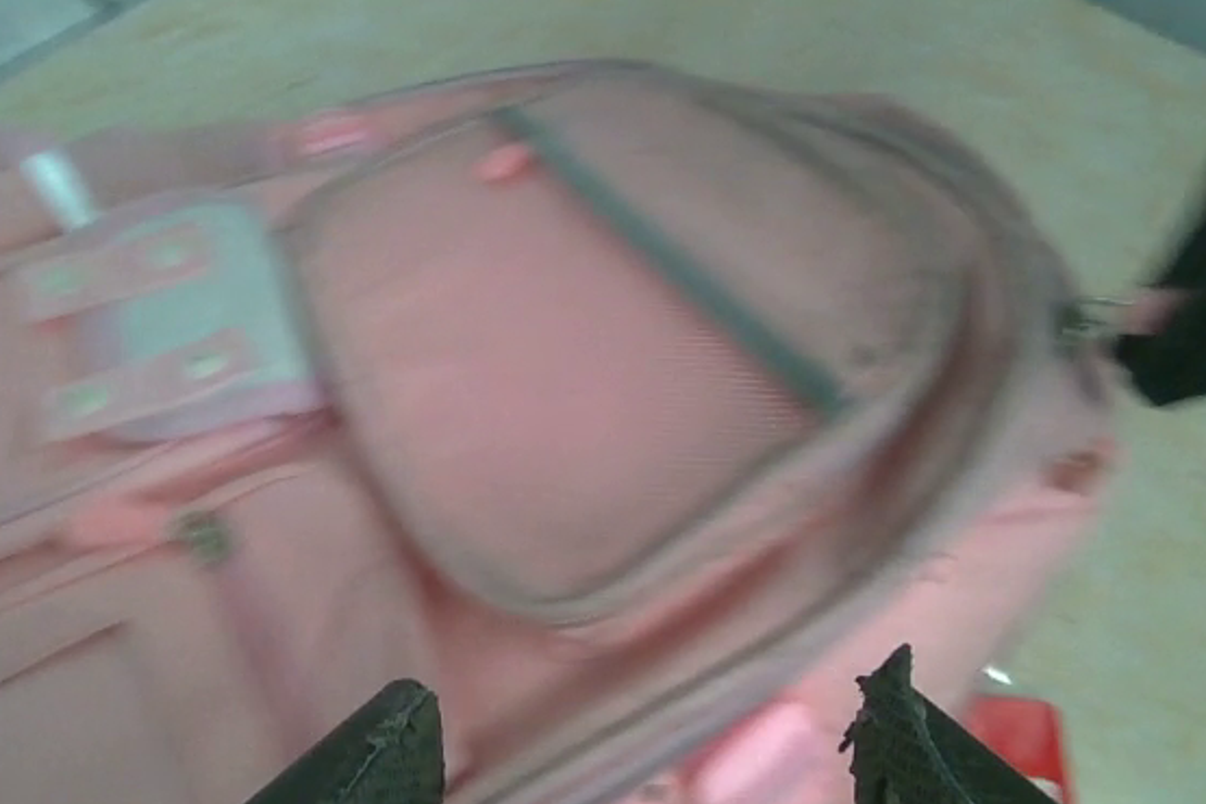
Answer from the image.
From where the camera stands, is the grey reflective strip at pixel (51, 170) or the pink buckle at pixel (122, 396) closer?
The pink buckle
How long is the pink buckle at pixel (122, 396) in reality?
6.5 cm
How far from the pink buckle at pixel (122, 396) is the grey reflective strip at pixel (51, 170)?
16.3 cm
